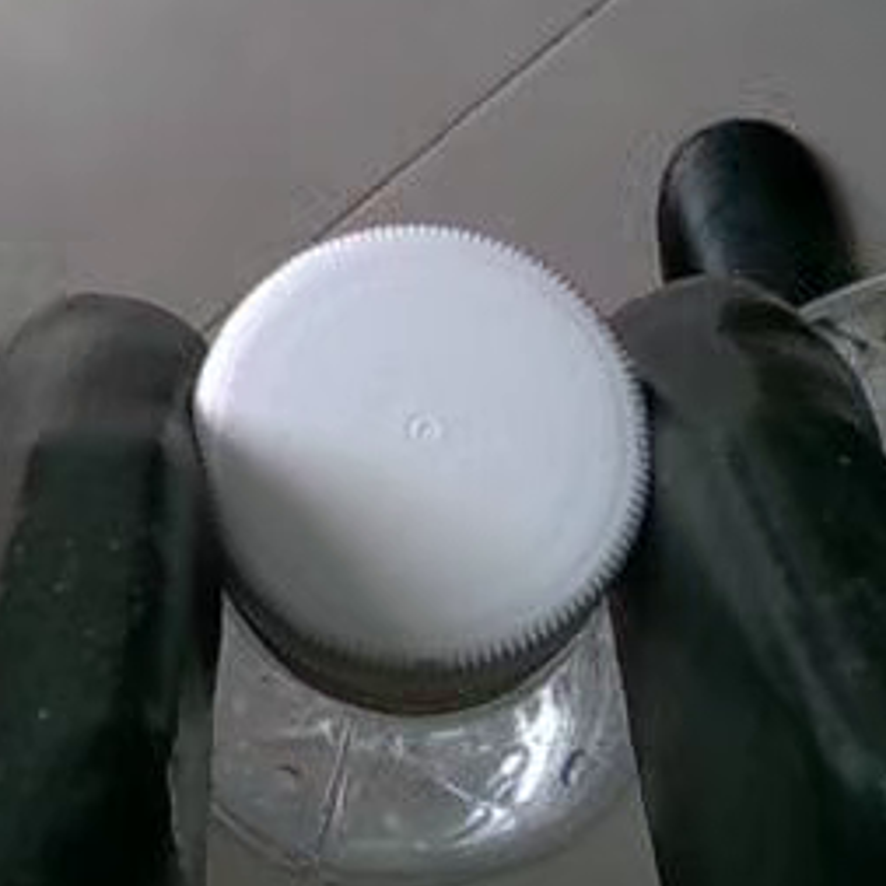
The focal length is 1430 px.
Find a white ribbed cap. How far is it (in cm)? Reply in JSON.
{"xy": [418, 411], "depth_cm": 8.2}
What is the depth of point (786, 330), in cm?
8.9
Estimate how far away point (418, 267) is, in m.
0.087
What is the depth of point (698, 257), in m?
0.590
